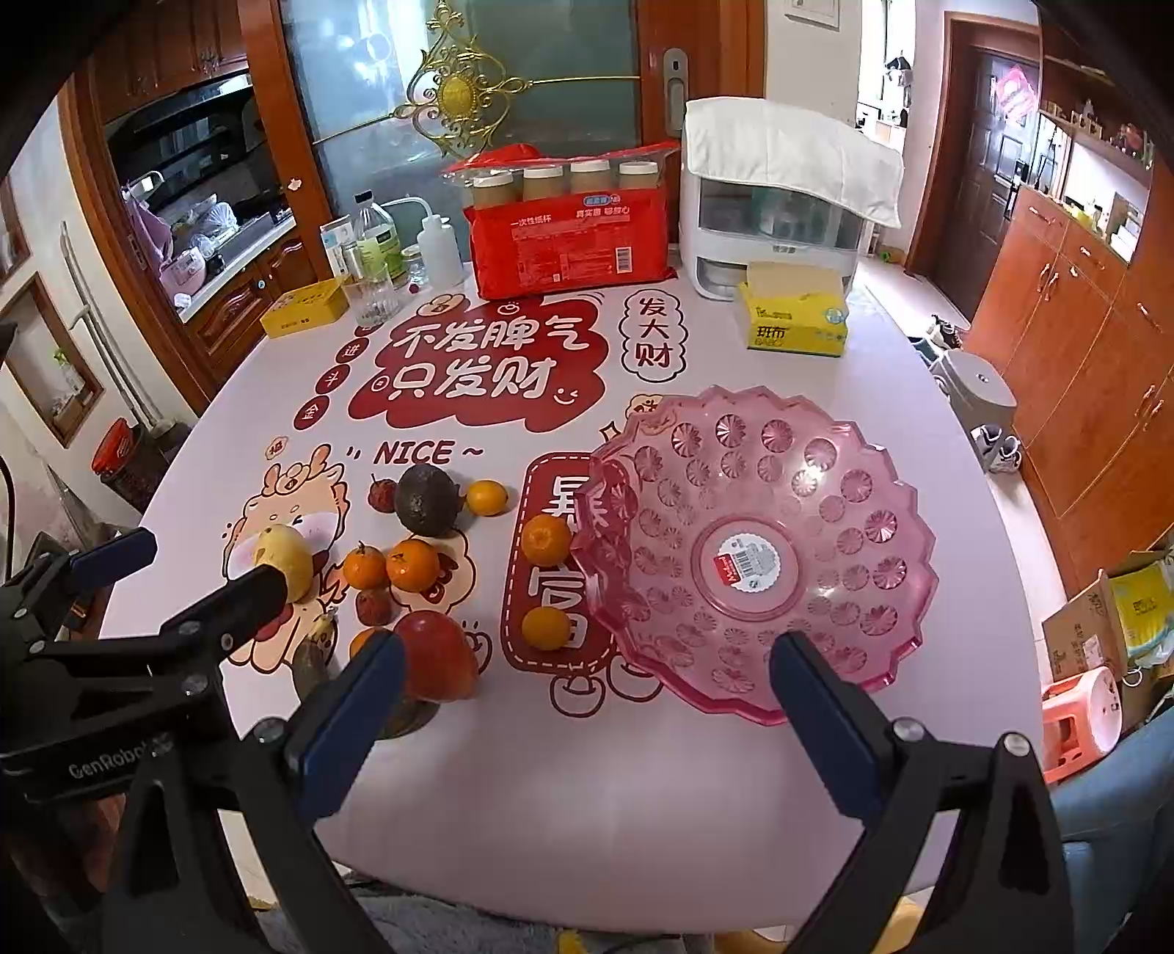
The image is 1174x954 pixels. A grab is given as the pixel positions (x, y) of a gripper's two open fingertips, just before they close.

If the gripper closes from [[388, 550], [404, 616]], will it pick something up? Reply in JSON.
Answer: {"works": false, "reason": "slips"}

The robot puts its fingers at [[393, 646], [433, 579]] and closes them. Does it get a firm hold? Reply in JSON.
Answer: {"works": false, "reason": "finger_hits_object"}

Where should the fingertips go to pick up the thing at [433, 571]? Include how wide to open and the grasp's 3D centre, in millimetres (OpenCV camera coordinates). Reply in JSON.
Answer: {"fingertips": [[411, 620], [426, 529]], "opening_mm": 85, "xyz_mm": [-142, 56, 354]}

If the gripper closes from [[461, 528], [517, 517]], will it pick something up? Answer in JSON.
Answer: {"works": false, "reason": "slips"}

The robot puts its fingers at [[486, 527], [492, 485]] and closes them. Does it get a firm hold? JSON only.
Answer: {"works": true}

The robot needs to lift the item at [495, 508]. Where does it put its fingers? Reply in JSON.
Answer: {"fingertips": [[456, 503], [523, 501]]}

